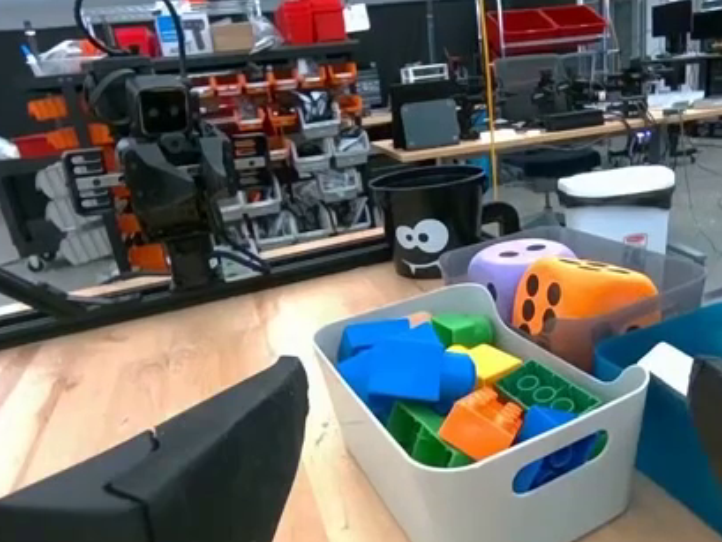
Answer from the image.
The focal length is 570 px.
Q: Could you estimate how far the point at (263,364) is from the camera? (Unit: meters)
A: Its depth is about 0.55m.
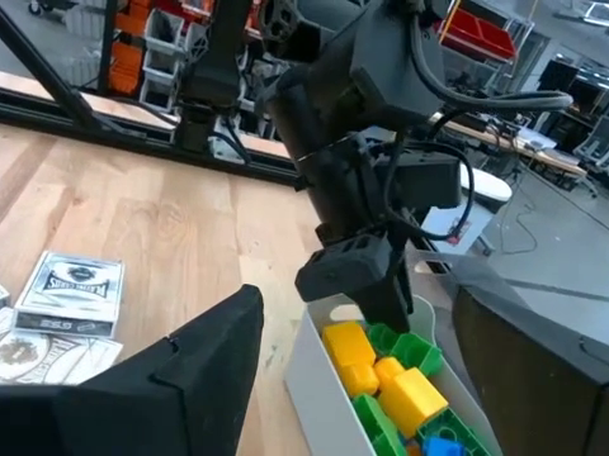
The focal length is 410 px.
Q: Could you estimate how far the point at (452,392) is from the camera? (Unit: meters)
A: Its depth is about 0.35m.
